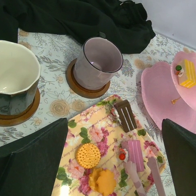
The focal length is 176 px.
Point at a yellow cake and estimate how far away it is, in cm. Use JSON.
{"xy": [188, 73], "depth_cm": 41.3}
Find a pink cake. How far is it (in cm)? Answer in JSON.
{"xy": [134, 154], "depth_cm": 36.6}
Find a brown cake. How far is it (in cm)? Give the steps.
Location: (126, 115)
Endpoints: (120, 101), (131, 130)
Size in the image = sqrt((131 - 120)**2 + (130 - 101)**2) = 31 px
Physical size ~ 7.2 cm
Depth = focal length * physical size / size in the image = 176 * 7.2 / 31 = 40.9 cm
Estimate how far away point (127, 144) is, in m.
0.37
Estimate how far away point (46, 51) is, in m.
0.41
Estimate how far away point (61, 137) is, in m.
0.13
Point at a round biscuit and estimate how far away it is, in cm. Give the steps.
Location: (88, 155)
Endpoints: (75, 155), (100, 155)
Size in the image = 100 - 75 = 25 px
Physical size ~ 4.9 cm
Depth = focal length * physical size / size in the image = 176 * 4.9 / 25 = 34.5 cm
